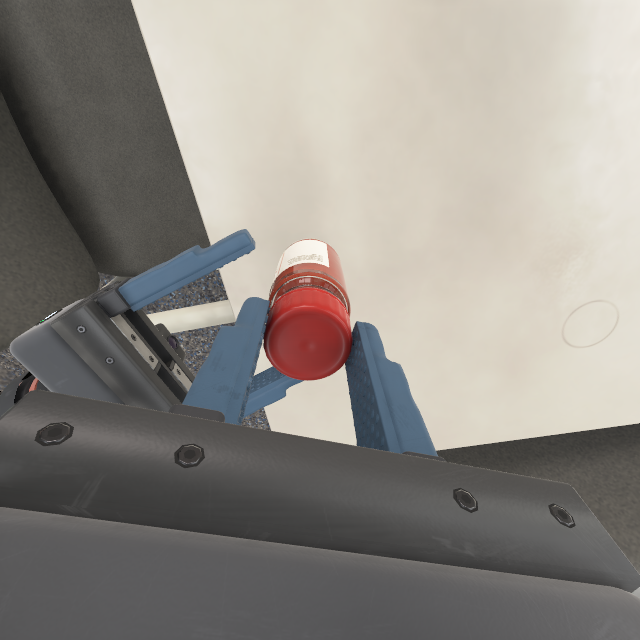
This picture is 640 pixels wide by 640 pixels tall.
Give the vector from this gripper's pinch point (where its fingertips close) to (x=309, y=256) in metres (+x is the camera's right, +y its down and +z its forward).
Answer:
(0.000, -0.039, 0.029)

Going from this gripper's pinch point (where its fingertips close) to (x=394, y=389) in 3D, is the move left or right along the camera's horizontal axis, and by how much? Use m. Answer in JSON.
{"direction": "right", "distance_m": 0.030}

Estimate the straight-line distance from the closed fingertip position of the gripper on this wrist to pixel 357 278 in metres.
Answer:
0.26

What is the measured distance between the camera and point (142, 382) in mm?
183

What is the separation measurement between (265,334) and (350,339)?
0.116 feet

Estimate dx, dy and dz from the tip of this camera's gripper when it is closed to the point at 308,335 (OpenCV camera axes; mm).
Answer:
(0, 2, -14)

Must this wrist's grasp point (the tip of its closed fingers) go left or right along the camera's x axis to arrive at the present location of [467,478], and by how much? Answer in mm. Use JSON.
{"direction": "right", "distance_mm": 35}

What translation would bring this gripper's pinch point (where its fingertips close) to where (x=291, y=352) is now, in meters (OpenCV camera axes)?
(-0.007, 0.010, -0.011)

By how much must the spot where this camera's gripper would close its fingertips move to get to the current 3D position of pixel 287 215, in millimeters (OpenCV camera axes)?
(-30, -118, 210)

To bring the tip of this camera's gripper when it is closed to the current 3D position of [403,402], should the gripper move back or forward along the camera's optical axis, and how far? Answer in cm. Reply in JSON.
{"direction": "back", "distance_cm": 4.8}

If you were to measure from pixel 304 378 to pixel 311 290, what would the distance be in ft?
0.13

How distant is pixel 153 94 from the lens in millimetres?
505

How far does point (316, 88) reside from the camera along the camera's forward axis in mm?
311

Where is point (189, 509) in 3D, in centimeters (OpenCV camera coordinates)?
(-1.9, 2.7, 4.8)

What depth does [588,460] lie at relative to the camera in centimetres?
59.0

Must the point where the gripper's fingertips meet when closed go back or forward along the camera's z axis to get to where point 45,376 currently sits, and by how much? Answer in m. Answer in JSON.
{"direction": "forward", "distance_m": 0.019}

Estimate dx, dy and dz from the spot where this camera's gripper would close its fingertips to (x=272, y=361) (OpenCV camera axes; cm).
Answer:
(-1.5, 1.4, -0.9)

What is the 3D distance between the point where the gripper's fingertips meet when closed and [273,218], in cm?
24.5

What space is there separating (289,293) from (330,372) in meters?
0.04

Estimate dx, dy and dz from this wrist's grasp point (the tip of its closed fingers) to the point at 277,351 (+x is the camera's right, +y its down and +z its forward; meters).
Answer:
(-0.013, 0.009, -0.011)
